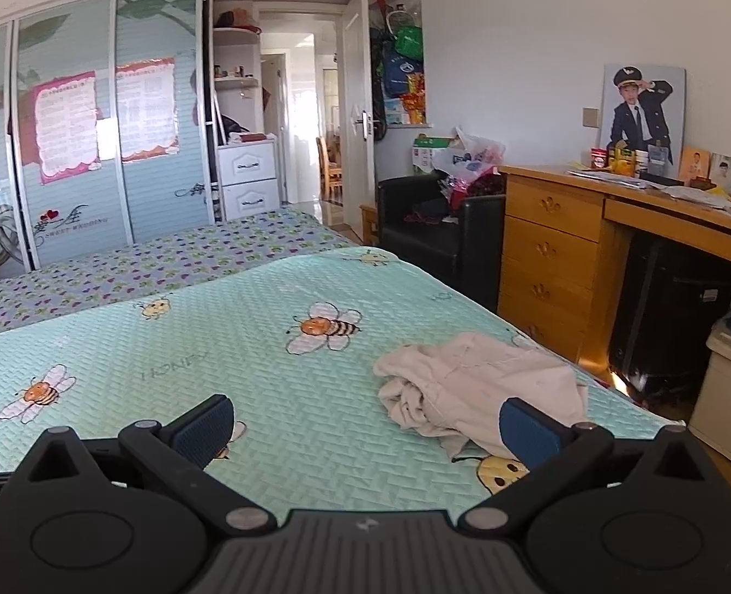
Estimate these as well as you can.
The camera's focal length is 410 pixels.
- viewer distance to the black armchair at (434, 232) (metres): 1.70
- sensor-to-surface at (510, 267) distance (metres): 1.40
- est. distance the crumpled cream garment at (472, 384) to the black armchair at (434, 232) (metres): 1.33
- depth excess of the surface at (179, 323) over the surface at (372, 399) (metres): 0.24
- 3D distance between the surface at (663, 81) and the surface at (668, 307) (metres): 0.84
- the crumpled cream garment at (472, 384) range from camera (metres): 0.44
